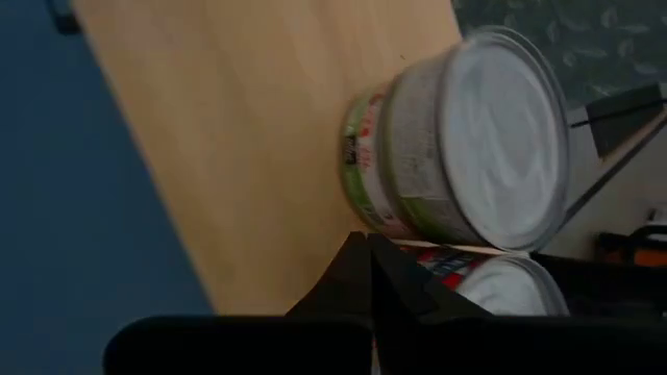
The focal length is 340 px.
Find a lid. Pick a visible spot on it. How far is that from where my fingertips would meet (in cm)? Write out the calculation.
Where the fingertips would meet: pixel (369, 246), depth ≈ 10.9 cm
Lid: pixel (501, 110), depth ≈ 12.4 cm
Forward = object depth − fingertip depth = 12.4 − 10.9 = 1.5 cm
Right of the fingertips ≈ 5.0 cm
Down from the fingertips ≈ -4.7 cm
Total distance = √(forward² + right² + down²) = √(1.5² + 5.0² + (-4.7)²) = 7.0 cm
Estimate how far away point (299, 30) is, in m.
0.155
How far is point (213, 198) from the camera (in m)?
0.133
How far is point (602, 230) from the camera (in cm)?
231.0
